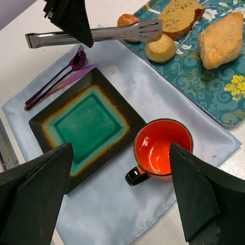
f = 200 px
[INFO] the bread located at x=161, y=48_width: 6.4 cm
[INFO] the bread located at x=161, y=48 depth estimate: 42.0 cm
